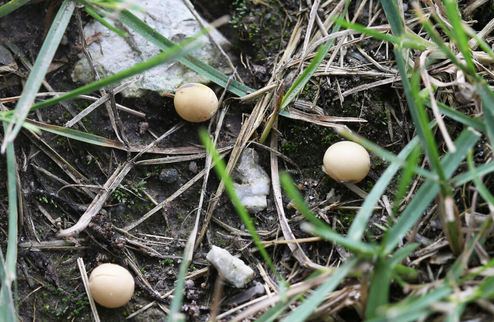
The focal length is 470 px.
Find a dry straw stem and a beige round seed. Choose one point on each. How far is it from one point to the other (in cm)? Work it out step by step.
Dry straw stem: pixel (207, 170), depth ≈ 8.2 cm
Beige round seed: pixel (347, 161), depth ≈ 7.4 cm
Difference across the image ≈ 2.3 cm
Depth difference = 8.2 - 7.4 = 0.8 cm
Total distance = √(difference across the image² + depth difference²) = √(2.3² + 0.8²) = 2.4 cm
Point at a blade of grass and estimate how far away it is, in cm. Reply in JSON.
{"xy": [121, 75], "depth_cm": 5.8}
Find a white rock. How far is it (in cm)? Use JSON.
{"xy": [251, 182], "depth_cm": 8.3}
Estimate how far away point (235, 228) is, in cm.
8.1
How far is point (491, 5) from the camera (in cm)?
7.8
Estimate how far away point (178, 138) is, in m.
0.086
